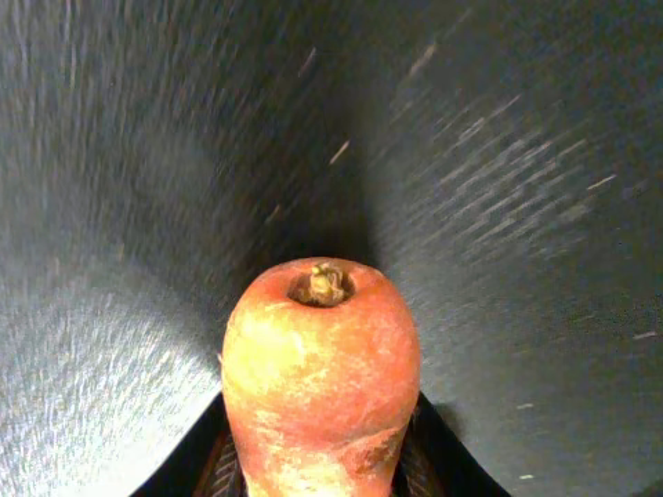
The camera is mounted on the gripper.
As seen in the photo, which lies farther from the camera: the surface at 612,438 or the surface at 397,418? Answer in a sentence.
Depth comparison of the surface at 612,438 and the surface at 397,418: the farther is the surface at 612,438.

Which is at less depth: the surface at 622,290 or the surface at 11,296? Answer in a sentence.
Depth-wise, of the surface at 622,290 and the surface at 11,296, the nearer is the surface at 11,296.

Is the surface at 145,135 more remote from the camera than the surface at 602,443?
No.

What's the spatial distance between the surface at 397,418 and the surface at 11,296? Answer in a sentence.
Measured in 3D, the distance from the surface at 397,418 to the surface at 11,296 is 7.1 centimeters.

Tell me how far into the scene the surface at 55,391 sits, measured from the camera. Answer in a sentence.
Along the camera's viewing axis, the surface at 55,391 is 9.1 centimeters out.

need distance the surface at 612,438 to the surface at 55,391
Answer in a sentence.
The actual distance between the surface at 612,438 and the surface at 55,391 is close to 16.8 centimeters.

Using depth, how far is the surface at 622,290 from the surface at 602,443? Answer in a sentence.
From the surface at 622,290 to the surface at 602,443 it is 6.6 centimeters.

